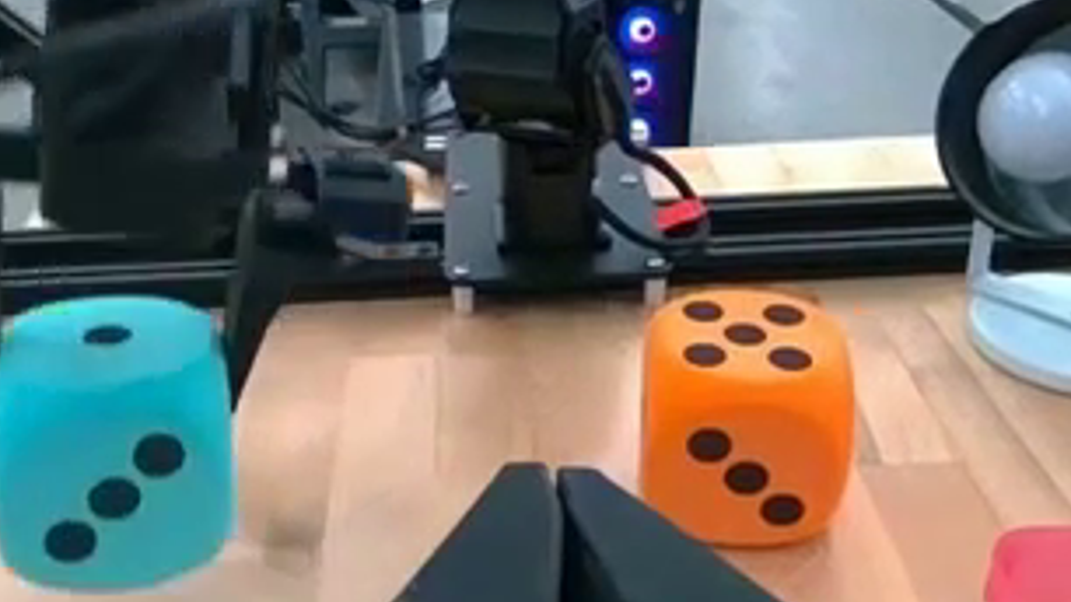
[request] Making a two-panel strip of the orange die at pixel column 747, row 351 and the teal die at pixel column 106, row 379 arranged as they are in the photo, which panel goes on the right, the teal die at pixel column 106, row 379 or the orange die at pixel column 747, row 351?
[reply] the orange die
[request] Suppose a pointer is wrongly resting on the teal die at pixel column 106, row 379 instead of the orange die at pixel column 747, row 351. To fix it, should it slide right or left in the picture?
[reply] right
